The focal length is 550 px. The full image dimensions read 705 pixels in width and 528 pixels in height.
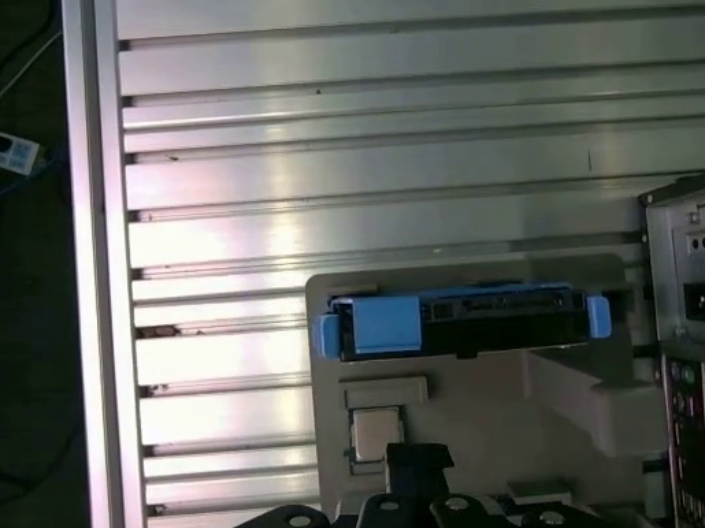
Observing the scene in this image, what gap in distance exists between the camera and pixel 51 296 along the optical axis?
4.003ft

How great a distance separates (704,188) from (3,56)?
1440 millimetres

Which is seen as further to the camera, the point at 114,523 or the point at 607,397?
the point at 114,523

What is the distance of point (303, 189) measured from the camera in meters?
0.378

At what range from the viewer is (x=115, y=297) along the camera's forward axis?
0.376 meters

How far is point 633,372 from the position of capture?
0.361 metres

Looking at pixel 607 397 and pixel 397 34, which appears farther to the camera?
pixel 397 34

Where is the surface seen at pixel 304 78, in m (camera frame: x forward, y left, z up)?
(0.381, 0.033, 0.130)

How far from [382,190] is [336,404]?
148 mm

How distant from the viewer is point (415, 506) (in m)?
0.114

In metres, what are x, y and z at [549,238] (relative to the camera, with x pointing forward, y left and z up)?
(0.371, -0.137, 0.018)

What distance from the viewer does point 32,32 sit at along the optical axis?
4.113 ft

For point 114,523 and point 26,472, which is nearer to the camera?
point 114,523

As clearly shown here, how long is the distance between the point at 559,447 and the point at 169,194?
31.7cm

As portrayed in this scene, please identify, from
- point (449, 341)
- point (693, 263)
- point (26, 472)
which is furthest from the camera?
point (26, 472)

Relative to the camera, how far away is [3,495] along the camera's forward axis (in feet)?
3.950

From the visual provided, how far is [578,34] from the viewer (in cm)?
37.6

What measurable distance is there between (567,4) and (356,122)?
174 mm

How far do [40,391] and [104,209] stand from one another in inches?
40.18

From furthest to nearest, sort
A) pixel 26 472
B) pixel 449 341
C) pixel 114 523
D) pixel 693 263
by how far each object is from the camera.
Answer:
1. pixel 26 472
2. pixel 114 523
3. pixel 693 263
4. pixel 449 341

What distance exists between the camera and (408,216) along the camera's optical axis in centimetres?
37.5

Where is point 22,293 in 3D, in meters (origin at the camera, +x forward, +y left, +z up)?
(1.220, 0.724, -0.064)

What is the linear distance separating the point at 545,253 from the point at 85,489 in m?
1.205
